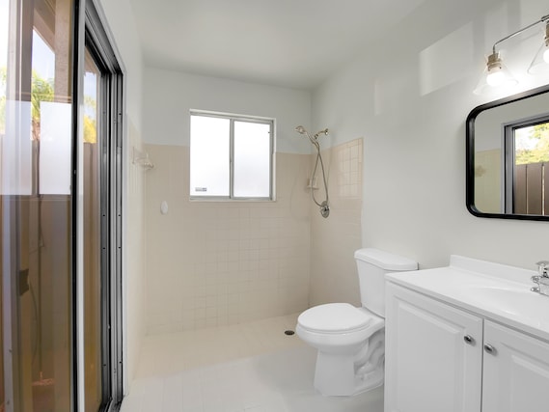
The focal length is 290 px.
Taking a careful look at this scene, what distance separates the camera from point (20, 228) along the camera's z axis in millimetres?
707

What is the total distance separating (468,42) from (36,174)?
6.34ft

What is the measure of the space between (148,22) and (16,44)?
160cm

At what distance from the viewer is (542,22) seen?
1.20 metres

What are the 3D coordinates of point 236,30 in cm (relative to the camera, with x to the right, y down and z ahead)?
(-26, -123, 205)

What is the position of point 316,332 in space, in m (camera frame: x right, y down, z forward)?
(0.25, 0.76, 1.76)

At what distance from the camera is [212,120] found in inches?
114

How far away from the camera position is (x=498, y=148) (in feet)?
4.59

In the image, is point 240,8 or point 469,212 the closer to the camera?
point 469,212

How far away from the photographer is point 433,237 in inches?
67.1

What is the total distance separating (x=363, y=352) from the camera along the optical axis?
189cm

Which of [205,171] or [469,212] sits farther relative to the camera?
[205,171]

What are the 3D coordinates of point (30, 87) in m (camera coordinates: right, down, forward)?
(-0.60, -0.29, 0.73)

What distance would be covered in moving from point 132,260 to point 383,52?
2267 millimetres

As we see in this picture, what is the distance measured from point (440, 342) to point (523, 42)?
1333 millimetres

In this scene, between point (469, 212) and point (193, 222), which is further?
point (193, 222)

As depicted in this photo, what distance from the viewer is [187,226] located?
9.01ft

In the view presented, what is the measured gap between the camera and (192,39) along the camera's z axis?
217cm

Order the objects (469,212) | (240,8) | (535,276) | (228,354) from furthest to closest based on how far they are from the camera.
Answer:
(228,354), (240,8), (469,212), (535,276)

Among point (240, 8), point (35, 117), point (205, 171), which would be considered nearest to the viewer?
point (35, 117)

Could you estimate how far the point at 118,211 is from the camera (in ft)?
5.60

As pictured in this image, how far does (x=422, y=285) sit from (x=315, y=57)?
197 cm

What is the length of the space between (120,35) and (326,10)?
1218mm
